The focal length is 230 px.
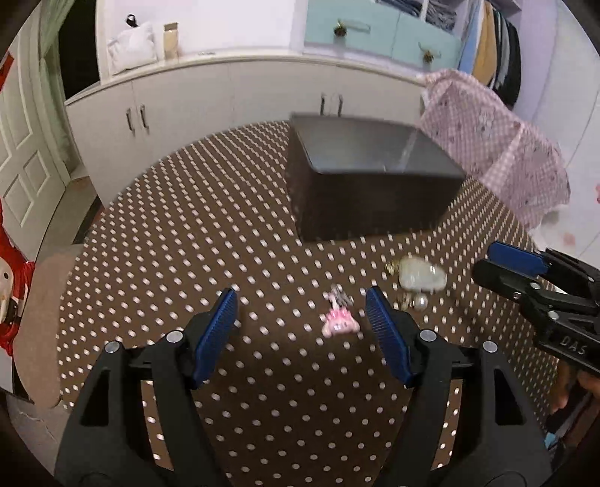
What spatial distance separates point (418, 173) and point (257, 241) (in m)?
0.128

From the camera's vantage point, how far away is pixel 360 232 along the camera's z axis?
18.1 cm

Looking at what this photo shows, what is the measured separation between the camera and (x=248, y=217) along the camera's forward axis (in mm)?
190

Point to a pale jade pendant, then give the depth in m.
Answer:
(421, 275), 0.158 m

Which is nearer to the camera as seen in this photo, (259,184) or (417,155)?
(417,155)

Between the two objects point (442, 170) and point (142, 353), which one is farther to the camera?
point (442, 170)

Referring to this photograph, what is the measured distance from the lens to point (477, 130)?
58.6 centimetres

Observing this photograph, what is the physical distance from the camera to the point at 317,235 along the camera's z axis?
0.570 feet

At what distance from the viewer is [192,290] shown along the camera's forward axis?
0.142 m

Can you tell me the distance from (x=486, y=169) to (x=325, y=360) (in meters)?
0.802

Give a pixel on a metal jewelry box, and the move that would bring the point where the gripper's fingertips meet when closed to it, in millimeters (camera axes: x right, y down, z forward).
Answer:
(371, 180), offset (44, -68, 10)

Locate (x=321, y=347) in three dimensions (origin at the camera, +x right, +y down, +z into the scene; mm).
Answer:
(12, 69, 127)

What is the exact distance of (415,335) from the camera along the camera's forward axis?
0.075 meters

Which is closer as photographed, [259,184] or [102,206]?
[259,184]

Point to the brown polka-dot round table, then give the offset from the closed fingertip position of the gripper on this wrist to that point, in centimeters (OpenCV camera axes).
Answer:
(187, 244), offset (-8.8, -2.5, 3.5)

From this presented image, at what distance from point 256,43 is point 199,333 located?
4.147 ft

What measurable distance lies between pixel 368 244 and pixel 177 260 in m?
0.150

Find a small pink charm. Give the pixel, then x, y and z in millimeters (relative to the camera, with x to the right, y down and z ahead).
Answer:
(337, 321), at (23, 57, 137)

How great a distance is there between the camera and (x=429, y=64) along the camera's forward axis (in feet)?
2.309

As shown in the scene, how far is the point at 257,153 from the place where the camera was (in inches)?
10.21

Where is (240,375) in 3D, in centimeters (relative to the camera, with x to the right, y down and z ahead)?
(-3.4, 8.1, 11.0)
